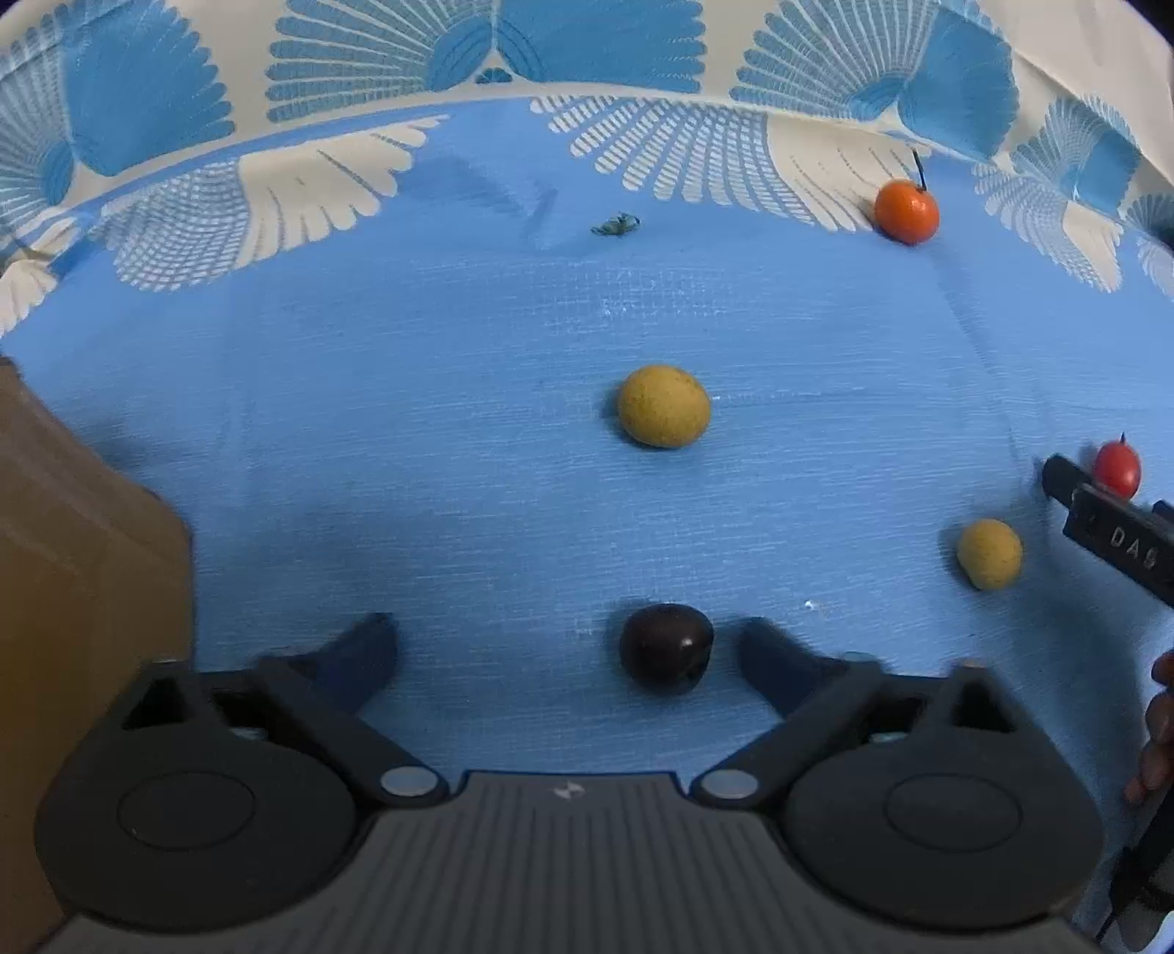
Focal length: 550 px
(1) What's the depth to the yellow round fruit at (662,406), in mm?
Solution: roughly 162 millimetres
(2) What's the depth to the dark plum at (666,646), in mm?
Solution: roughly 134 millimetres
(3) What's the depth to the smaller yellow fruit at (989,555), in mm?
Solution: roughly 151 millimetres
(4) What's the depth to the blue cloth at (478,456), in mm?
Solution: roughly 173 millimetres
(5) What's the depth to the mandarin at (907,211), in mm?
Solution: roughly 218 millimetres
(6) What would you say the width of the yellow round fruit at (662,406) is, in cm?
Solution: roughly 3.1 centimetres
